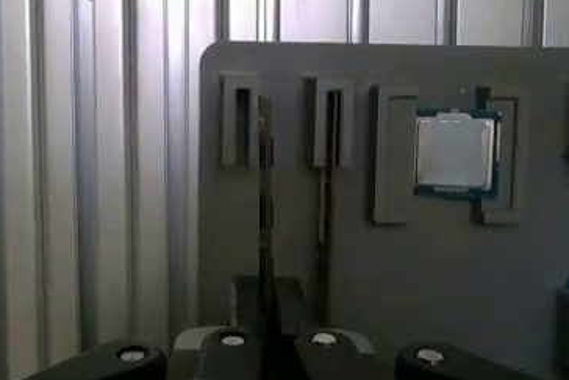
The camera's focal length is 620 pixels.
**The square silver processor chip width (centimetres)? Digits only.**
3.1

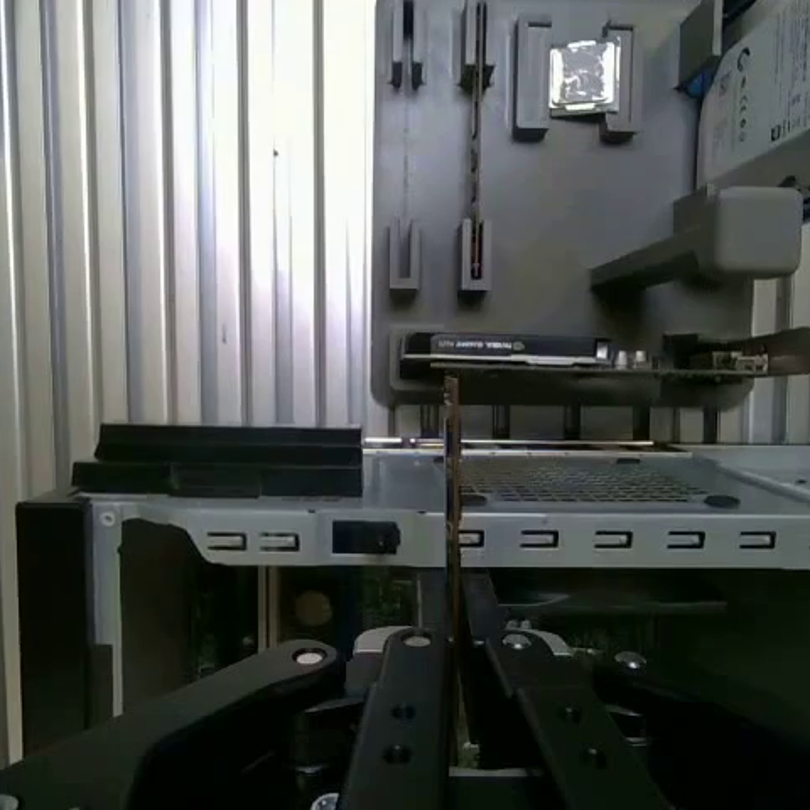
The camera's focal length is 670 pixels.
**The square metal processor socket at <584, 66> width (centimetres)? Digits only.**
3.3

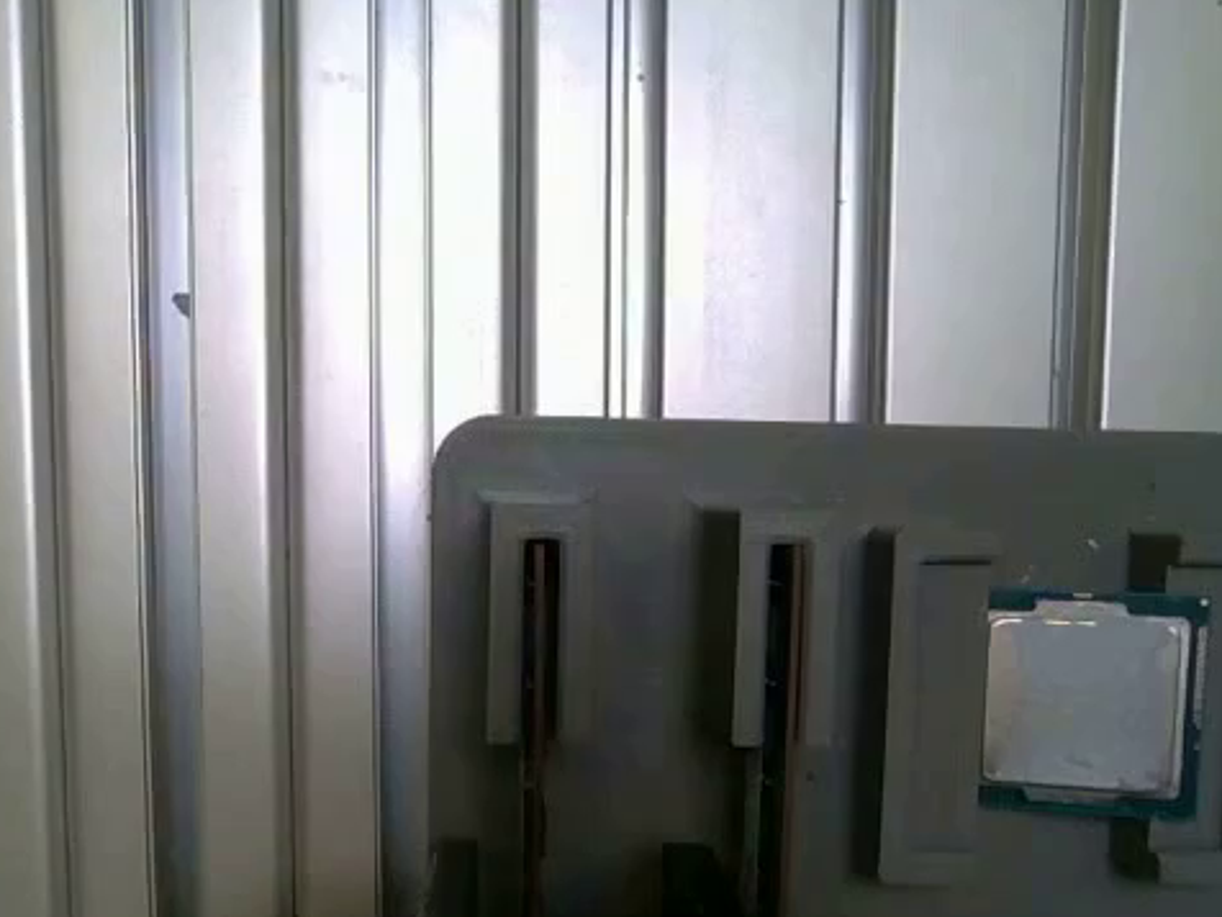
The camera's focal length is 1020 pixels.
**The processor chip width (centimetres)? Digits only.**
3.3

